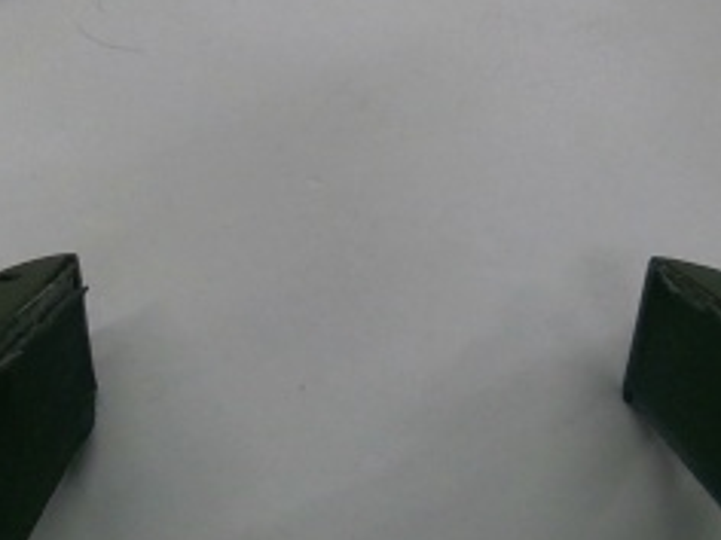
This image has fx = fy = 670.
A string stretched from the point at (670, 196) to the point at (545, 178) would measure 23 mm.
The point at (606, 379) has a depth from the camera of 108 mm.
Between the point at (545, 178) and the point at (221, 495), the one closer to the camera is the point at (221, 495).
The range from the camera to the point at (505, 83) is 135 mm.
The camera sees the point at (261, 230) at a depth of 116 mm.
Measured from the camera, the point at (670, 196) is 125 mm away.
